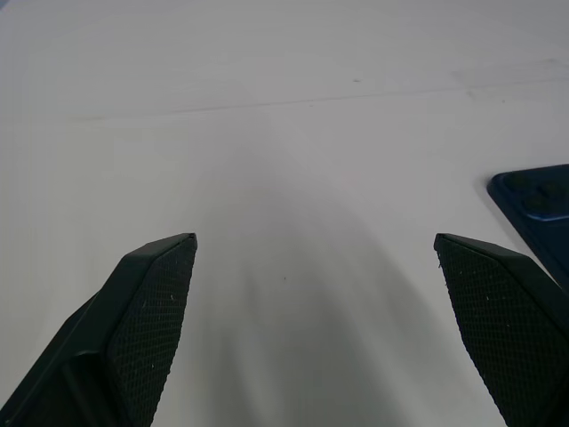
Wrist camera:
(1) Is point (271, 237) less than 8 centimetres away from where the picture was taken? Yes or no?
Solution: no
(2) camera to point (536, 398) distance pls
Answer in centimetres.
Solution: roughly 6.2 centimetres
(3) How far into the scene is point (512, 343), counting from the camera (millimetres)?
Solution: roughly 68 millimetres
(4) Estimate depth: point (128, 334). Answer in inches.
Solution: roughly 2.4 inches
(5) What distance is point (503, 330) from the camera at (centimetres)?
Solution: roughly 7.1 centimetres
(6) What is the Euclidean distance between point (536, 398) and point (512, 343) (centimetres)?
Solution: roughly 1.0 centimetres
